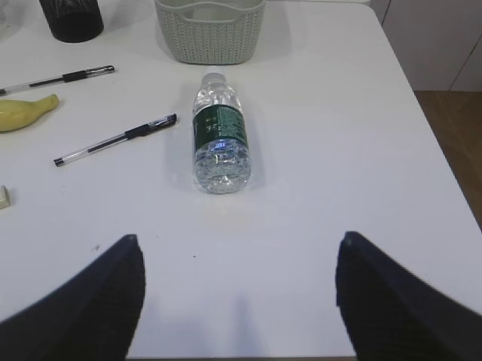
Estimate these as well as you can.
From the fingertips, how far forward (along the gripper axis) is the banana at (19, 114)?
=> 33.0 cm in the pointing direction.
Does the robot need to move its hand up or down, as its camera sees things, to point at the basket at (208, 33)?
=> Up, in the camera frame.
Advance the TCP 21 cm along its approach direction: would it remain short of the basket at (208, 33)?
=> Yes
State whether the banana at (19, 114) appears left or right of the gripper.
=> left
